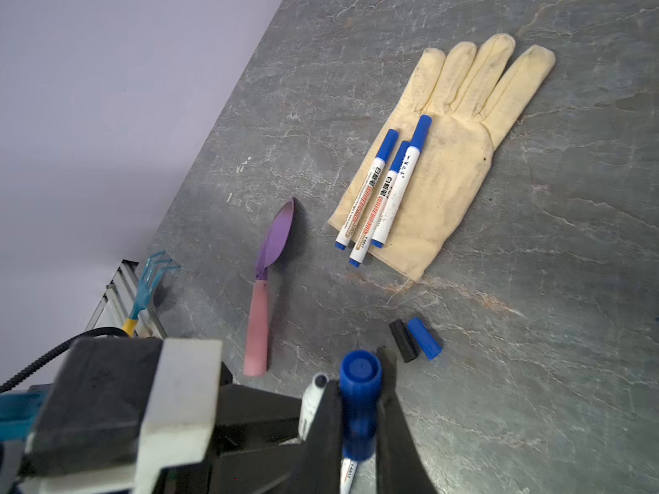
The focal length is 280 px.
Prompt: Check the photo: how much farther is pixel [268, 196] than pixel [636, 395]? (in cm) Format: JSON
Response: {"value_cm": 25.7}

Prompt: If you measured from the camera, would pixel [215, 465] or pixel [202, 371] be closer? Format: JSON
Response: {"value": "pixel [202, 371]"}

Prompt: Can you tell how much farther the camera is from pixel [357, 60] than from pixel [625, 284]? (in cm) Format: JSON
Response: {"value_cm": 21.0}

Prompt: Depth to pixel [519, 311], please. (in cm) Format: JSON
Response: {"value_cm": 20.9}

